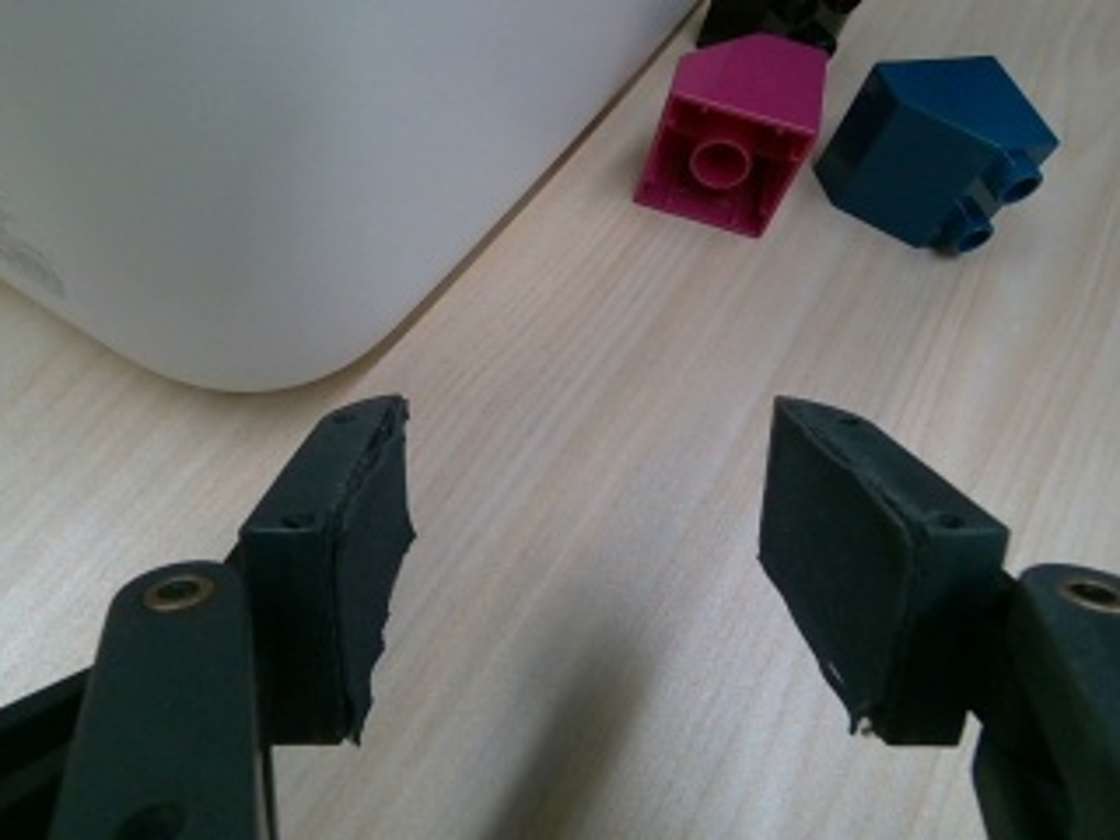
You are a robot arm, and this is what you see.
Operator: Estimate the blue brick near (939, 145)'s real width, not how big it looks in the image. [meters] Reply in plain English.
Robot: The blue brick near (939, 145) is approximately 0.04 meters in width.
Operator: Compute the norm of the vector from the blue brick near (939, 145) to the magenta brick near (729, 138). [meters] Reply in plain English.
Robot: As the crow flies, the blue brick near (939, 145) to the magenta brick near (729, 138) is 0.05 meters.
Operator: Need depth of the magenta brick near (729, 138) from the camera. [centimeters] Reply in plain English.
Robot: The magenta brick near (729, 138) is at a depth of 16 centimeters.
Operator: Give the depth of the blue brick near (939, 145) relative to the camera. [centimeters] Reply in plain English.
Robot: The depth of the blue brick near (939, 145) is 17 centimeters.
